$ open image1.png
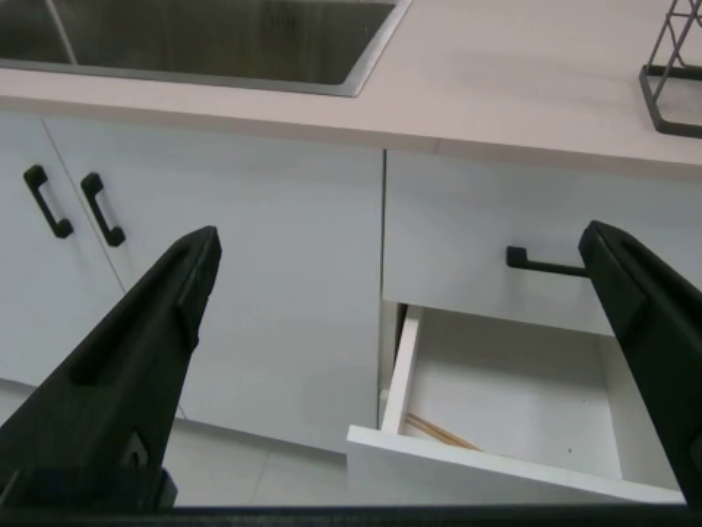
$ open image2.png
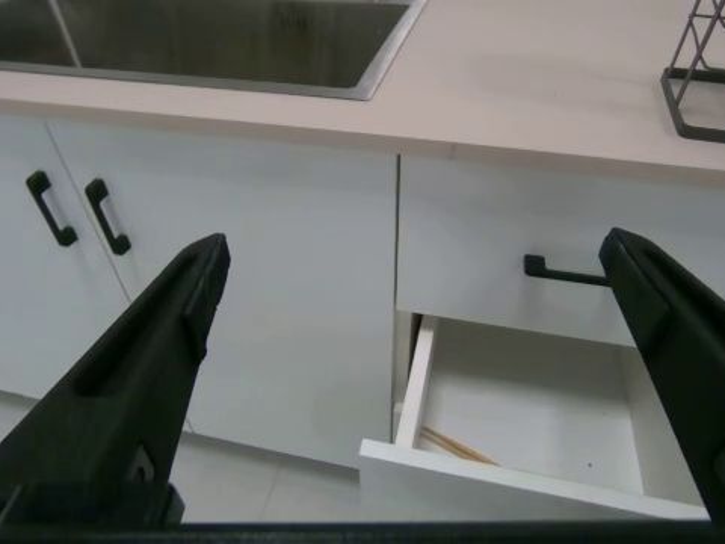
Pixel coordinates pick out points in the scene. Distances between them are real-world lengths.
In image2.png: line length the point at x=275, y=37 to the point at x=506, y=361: 66 cm
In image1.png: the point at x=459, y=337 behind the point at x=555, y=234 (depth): 29 cm
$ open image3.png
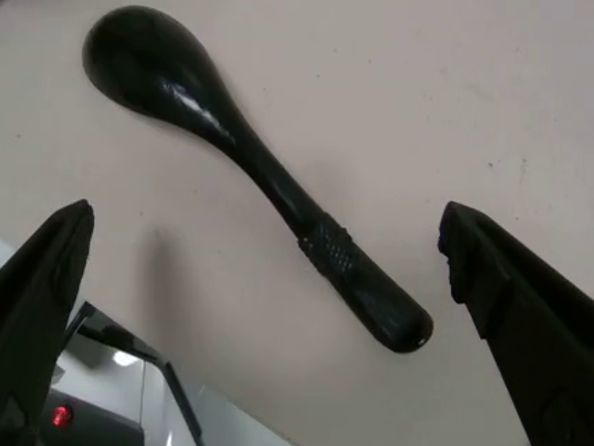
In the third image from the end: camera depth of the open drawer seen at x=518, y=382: 71 cm
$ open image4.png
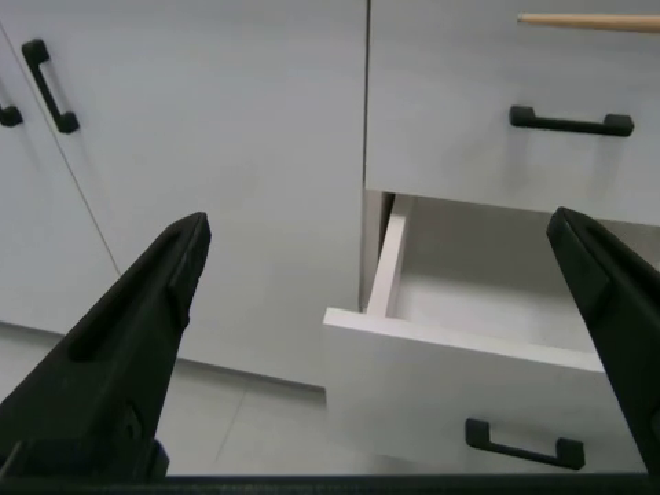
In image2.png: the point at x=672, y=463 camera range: 56 cm
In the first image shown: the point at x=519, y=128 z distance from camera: 44 cm
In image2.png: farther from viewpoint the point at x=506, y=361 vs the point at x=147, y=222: the point at x=506, y=361
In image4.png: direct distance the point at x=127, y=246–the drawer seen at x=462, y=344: 51 cm
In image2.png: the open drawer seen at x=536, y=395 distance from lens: 71 cm
